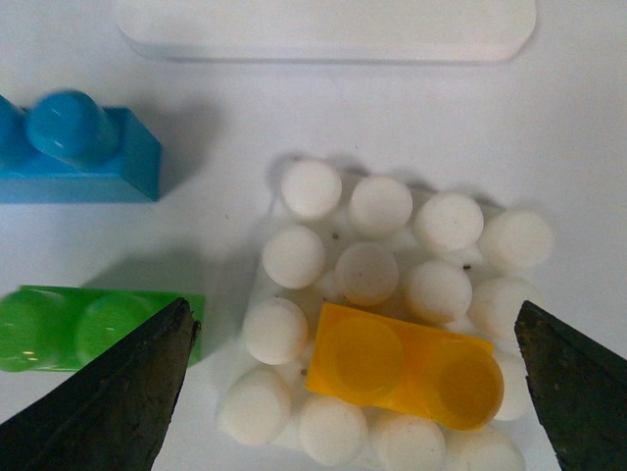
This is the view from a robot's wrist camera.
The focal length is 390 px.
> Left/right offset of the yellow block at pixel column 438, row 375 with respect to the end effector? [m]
0.030 to the right
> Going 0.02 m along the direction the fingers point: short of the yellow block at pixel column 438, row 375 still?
No.
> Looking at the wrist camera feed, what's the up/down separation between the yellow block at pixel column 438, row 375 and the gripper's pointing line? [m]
0.032 down
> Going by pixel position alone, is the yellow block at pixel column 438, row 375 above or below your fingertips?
Below.
